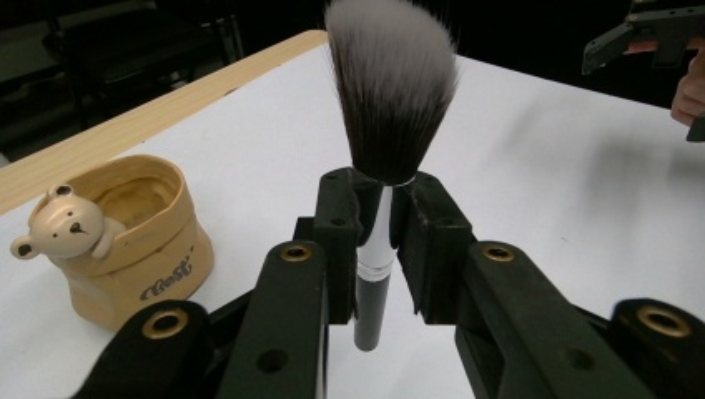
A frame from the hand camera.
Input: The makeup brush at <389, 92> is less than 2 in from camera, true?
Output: no
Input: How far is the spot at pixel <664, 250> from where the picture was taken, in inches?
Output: 11.0
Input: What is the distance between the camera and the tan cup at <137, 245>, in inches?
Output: 7.3
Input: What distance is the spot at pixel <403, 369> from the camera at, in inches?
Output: 8.3
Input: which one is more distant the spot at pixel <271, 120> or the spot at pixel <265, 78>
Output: spot at pixel <265, 78>
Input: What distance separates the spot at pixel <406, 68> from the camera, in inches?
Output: 2.9
